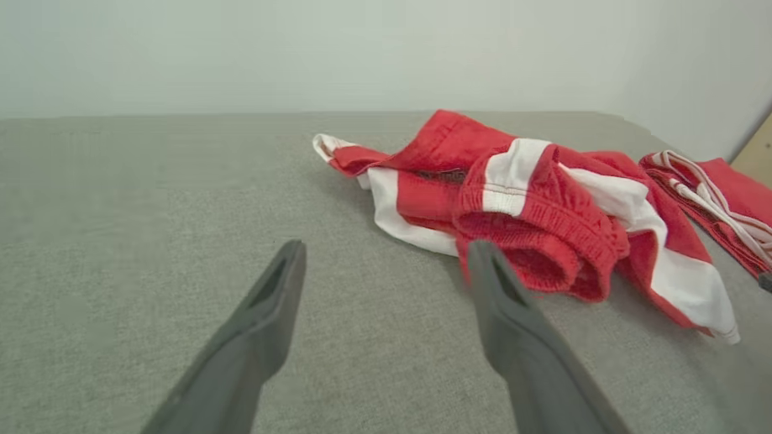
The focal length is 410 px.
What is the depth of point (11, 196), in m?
0.247
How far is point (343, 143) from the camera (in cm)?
29.6
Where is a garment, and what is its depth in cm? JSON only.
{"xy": [578, 217], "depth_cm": 23.1}
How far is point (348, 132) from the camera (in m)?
0.397
